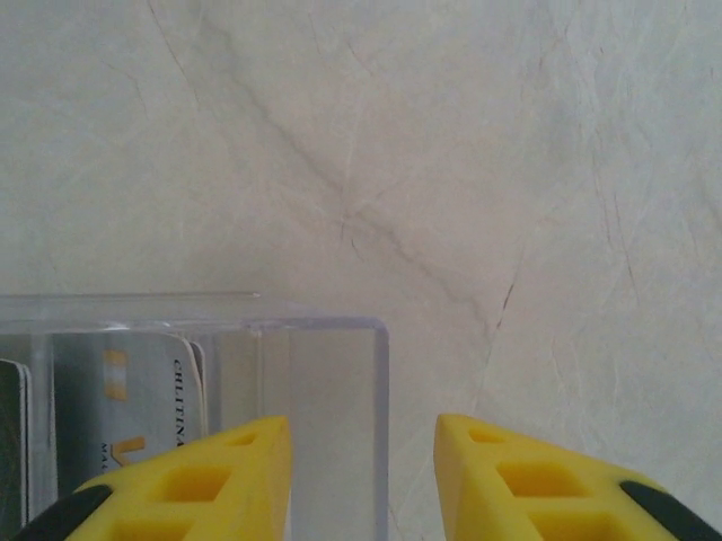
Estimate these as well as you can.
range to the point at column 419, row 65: 158 mm
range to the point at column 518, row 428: 169 mm
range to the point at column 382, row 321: 156 mm
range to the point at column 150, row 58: 136 mm
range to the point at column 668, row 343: 187 mm
